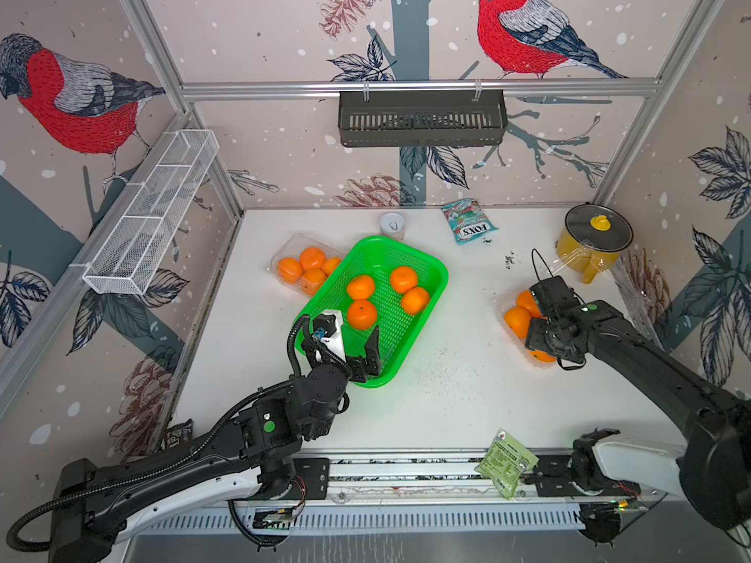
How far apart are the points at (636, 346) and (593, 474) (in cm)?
28.6
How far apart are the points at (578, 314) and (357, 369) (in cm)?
37.4
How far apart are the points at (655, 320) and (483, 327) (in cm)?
46.3
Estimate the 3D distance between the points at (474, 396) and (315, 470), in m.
0.37
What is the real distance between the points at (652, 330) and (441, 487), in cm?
69.7
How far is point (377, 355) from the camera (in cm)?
66.3
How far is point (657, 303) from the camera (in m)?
0.98
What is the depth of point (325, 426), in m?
0.57
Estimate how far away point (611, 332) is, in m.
0.56
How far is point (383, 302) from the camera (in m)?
1.00
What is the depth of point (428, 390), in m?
0.86
